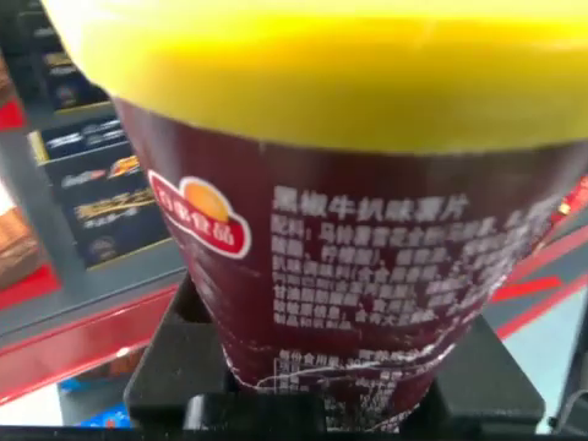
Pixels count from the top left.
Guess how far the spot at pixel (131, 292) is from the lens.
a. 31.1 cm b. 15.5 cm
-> a
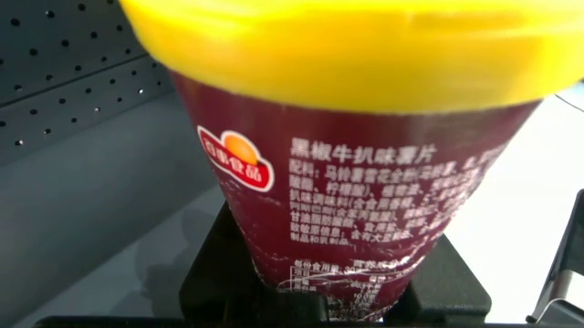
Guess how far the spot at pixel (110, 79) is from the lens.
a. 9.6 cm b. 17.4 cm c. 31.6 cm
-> c
